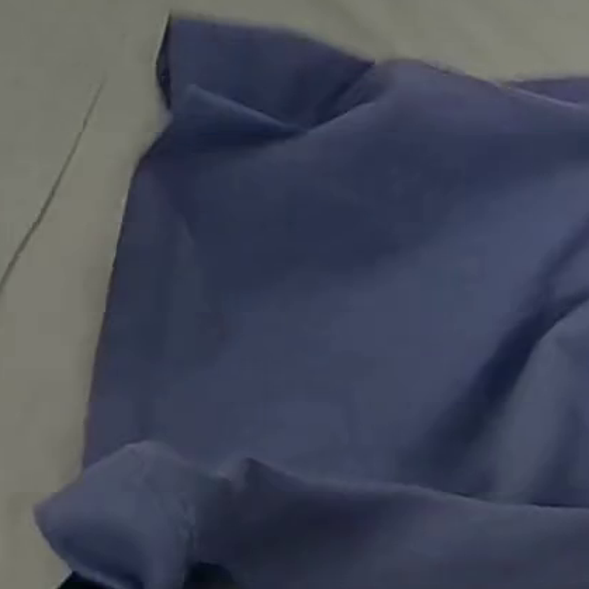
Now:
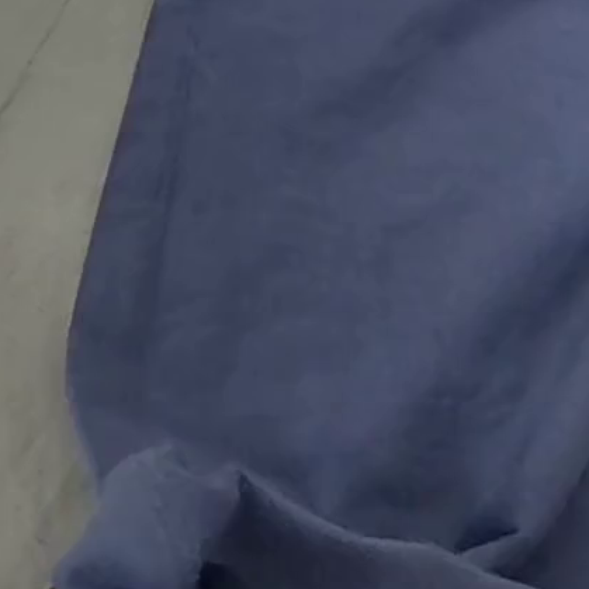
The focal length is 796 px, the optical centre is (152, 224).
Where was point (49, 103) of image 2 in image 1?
out of view
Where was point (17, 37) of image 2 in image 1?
out of view
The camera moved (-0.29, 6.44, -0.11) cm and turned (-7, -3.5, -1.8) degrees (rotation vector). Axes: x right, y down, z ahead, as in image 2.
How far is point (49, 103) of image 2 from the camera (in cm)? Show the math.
In image 1: out of view, so can't triangulate
Depth ≈ 25.4 cm
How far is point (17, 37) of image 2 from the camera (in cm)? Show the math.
In image 1: out of view, so can't triangulate
Depth ≈ 27.4 cm
